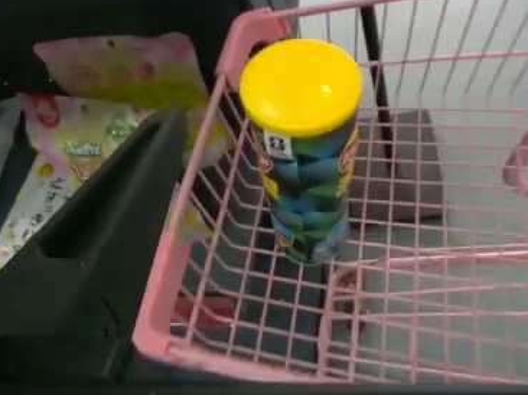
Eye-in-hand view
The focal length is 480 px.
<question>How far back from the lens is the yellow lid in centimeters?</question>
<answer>Estimated at 27.4 centimeters.</answer>
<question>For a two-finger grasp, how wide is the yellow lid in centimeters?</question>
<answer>roughly 7.0 centimeters</answer>
